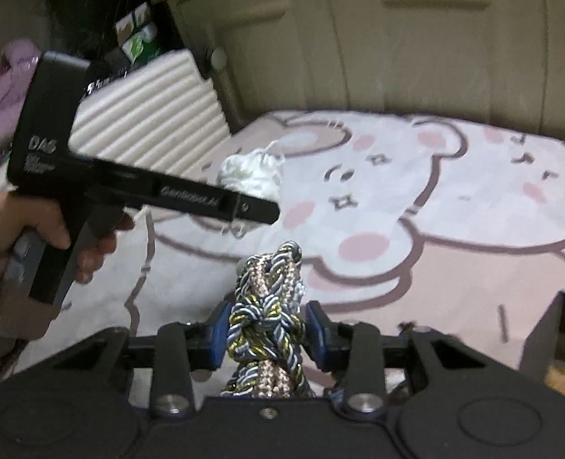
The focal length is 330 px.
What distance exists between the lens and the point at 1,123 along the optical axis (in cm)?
55.3

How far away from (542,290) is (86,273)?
372 mm

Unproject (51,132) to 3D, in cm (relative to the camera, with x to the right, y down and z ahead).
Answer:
(-12.0, -5.0, 13.5)

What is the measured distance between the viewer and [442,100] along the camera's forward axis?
0.472m

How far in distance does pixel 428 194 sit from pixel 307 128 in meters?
0.270

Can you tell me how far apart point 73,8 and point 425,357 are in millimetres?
1279

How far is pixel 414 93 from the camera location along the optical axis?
1.615 ft

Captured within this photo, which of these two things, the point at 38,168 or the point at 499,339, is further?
the point at 499,339

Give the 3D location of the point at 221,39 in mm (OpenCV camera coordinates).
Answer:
(-126, -401, 606)

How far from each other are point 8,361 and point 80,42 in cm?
99.8

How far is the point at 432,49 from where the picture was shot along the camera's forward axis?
420mm

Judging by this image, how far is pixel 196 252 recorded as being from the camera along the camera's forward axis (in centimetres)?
38.9

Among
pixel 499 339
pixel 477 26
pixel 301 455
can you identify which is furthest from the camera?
pixel 477 26

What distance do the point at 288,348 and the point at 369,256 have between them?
0.212 m

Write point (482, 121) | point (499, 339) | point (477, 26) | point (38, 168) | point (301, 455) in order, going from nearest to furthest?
point (301, 455) → point (38, 168) → point (499, 339) → point (477, 26) → point (482, 121)

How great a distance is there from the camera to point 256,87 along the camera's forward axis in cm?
65.7

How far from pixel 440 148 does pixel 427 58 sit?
0.156 metres

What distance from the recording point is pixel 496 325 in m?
0.224

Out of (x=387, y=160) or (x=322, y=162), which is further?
(x=322, y=162)

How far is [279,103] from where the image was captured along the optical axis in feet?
2.161

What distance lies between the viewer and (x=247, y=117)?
72.7cm

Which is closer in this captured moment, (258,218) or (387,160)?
(258,218)

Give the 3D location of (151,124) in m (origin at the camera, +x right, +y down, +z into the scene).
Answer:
(-0.216, -0.174, 0.495)
